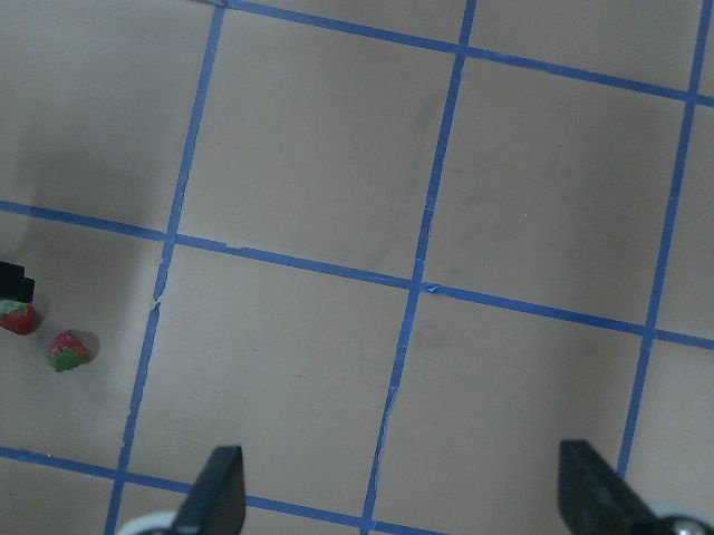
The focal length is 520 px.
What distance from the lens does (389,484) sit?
506 mm

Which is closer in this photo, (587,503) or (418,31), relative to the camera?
(587,503)

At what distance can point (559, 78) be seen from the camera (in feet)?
1.681

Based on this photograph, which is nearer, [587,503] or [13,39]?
[587,503]

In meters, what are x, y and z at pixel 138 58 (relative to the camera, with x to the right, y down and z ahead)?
(-0.215, -0.207, 0.506)

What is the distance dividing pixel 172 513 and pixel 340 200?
1.137 ft

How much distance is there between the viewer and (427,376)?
0.508 metres

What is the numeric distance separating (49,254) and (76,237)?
0.101ft

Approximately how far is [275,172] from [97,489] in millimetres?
354

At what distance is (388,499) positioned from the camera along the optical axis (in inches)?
19.94

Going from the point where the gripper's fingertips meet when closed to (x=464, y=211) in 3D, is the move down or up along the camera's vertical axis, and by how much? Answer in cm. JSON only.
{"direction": "up", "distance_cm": 11.5}

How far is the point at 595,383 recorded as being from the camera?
511 millimetres

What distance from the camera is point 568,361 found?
1.674 feet

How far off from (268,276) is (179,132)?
0.166m

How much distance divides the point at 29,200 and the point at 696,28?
0.682 m

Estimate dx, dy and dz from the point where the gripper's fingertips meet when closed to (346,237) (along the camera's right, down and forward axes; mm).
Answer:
(-24, -88, 348)

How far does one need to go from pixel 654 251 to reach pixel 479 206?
180 mm

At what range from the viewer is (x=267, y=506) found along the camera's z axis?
504 millimetres

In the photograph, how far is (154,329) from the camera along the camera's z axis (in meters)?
0.504

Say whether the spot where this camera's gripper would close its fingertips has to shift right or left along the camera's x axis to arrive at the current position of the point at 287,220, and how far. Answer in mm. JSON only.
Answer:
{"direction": "left", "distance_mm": 82}

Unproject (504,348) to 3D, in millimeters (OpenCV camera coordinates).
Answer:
(144, 78, 510)

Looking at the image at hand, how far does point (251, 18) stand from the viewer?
0.509m

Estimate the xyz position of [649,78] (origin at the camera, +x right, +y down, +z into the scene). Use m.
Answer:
(0.290, -0.190, 0.514)

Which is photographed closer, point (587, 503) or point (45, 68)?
point (587, 503)

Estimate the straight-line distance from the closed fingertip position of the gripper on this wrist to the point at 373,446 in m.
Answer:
0.365
